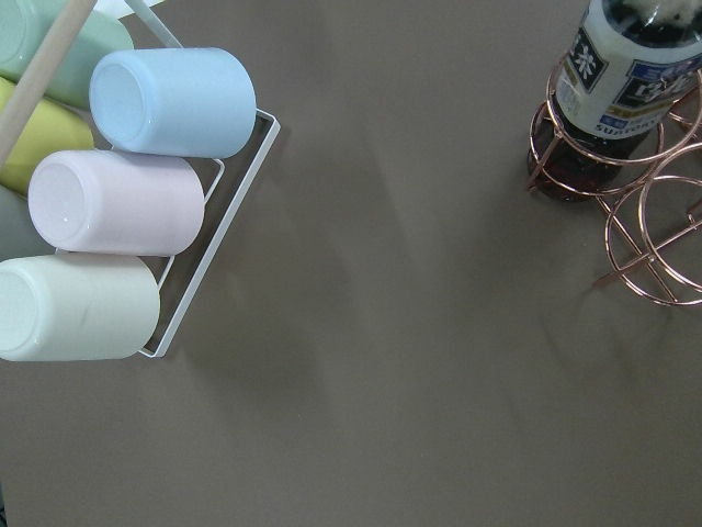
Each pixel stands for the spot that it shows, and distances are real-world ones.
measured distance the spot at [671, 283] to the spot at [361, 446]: 26.7 cm
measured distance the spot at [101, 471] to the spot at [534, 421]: 35.6 cm
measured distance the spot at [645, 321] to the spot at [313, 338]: 25.6 cm
